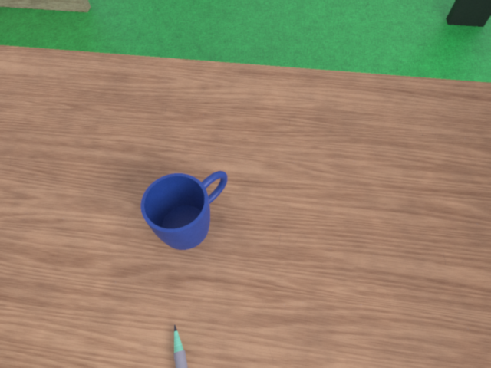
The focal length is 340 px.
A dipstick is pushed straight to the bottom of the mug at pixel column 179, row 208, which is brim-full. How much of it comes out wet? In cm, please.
6.8
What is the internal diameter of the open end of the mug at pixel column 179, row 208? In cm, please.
7.2
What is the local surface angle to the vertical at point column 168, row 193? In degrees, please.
4
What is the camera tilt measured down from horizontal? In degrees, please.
59
